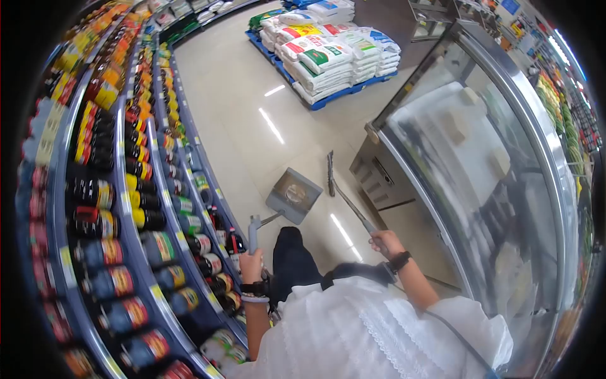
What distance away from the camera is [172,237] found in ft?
2.184

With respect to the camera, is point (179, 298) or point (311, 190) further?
point (311, 190)

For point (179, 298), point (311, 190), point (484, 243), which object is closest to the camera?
point (179, 298)

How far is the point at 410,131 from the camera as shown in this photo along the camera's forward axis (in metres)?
0.659

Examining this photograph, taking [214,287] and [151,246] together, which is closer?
[151,246]

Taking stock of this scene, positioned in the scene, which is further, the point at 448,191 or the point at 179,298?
the point at 448,191

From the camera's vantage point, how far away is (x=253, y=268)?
436 mm

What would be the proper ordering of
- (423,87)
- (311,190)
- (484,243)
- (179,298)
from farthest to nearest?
(311,190), (423,87), (484,243), (179,298)

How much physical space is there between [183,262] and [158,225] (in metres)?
0.189

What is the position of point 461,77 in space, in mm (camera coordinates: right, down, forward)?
(852, -678, 701)

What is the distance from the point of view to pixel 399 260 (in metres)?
0.443

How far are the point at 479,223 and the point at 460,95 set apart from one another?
1.939 ft

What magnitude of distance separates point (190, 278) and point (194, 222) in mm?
365

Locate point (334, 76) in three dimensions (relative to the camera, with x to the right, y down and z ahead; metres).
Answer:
(0.166, -0.920, 1.281)

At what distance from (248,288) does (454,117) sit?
87.9 centimetres

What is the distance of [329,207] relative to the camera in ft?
4.796

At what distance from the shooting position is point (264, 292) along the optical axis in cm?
42.4

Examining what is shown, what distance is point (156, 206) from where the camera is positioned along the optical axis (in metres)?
0.656

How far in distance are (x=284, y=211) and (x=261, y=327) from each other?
0.817m

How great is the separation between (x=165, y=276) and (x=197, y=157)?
3.480 feet

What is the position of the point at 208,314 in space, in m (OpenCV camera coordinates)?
(-0.428, 0.488, 0.604)

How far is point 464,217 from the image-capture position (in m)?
0.614

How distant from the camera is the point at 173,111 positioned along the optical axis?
1.281 m
